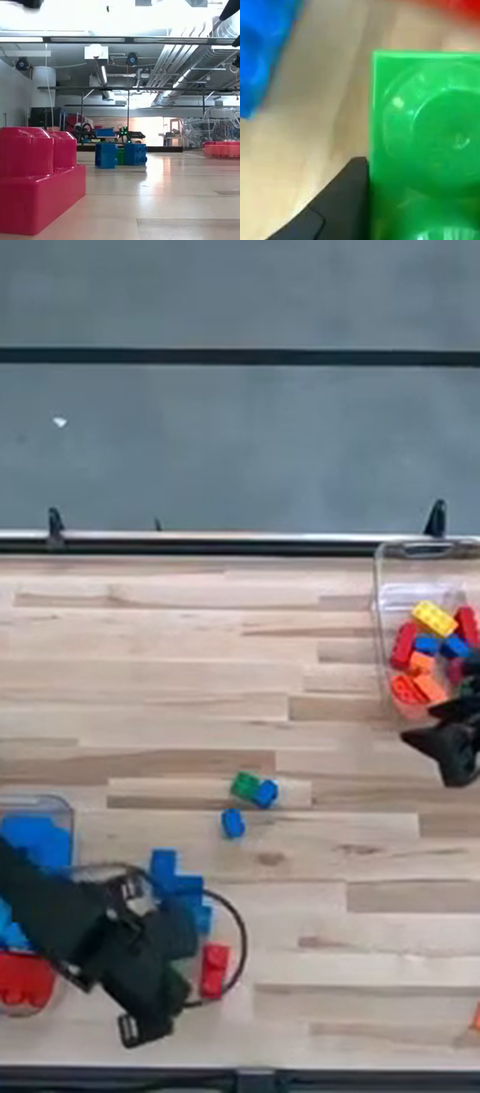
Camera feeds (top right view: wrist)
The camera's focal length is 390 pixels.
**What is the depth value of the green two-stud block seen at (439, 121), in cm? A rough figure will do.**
About 7 centimetres from the camera.

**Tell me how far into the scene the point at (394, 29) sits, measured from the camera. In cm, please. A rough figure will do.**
13 centimetres, roughly.

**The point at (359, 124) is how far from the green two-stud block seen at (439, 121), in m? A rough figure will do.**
About 0.07 metres, straight-line.

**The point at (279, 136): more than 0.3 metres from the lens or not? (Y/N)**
N.

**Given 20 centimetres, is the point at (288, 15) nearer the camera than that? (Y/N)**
Y.

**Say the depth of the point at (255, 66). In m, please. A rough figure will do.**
0.11 metres or so.

